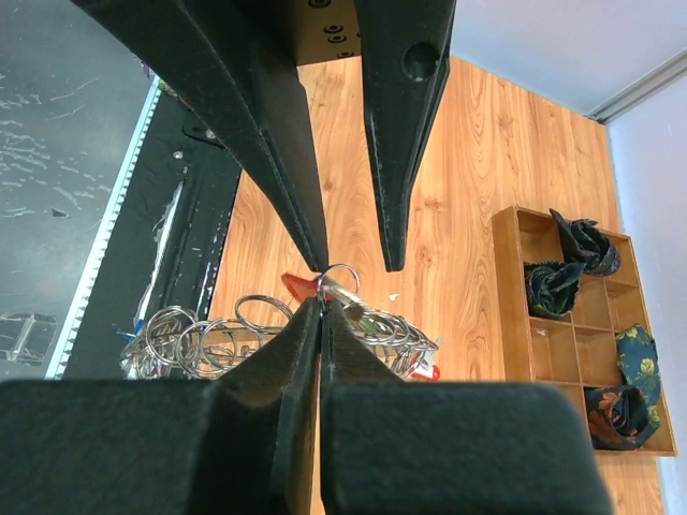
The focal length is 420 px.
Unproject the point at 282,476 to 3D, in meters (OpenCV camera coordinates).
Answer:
(-0.008, 0.032, 0.059)

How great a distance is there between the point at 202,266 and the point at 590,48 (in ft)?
2.667

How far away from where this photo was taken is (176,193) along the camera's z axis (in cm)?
48.6

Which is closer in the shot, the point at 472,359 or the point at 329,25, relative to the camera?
the point at 329,25

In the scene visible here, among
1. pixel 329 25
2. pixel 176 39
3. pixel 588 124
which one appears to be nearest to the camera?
pixel 176 39

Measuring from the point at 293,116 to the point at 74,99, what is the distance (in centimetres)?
46.4

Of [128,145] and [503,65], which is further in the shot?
[503,65]

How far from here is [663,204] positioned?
75.6 centimetres

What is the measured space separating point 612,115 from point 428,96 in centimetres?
101.5

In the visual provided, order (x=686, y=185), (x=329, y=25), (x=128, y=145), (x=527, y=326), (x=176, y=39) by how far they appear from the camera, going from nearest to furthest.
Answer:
1. (x=176, y=39)
2. (x=329, y=25)
3. (x=128, y=145)
4. (x=527, y=326)
5. (x=686, y=185)

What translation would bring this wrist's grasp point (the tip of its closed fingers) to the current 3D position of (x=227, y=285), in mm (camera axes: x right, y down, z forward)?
(-123, 16, 329)

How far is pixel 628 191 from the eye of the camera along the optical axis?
0.824 meters

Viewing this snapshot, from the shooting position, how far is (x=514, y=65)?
2.754 ft

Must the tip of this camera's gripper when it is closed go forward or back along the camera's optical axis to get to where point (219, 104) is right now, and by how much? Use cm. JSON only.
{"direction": "back", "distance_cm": 4.5}

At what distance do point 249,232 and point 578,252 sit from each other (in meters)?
0.468

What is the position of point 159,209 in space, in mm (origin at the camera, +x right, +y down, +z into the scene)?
(-205, -51, 472)

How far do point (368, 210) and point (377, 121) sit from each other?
48.1cm

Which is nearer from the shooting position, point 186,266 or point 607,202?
point 186,266

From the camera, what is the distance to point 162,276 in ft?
1.486

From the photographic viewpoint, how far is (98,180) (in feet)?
1.498

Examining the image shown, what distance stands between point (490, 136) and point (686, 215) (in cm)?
36.5

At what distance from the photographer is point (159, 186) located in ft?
1.576

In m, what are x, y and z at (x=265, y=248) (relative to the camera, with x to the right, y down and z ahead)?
(-0.091, -0.008, 0.510)

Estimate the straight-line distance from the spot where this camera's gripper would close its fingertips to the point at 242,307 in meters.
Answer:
0.346

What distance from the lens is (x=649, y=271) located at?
748 mm

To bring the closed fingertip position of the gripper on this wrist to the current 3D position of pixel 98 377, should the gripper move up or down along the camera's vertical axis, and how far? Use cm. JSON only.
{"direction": "down", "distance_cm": 9.9}

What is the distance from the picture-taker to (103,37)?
512 millimetres
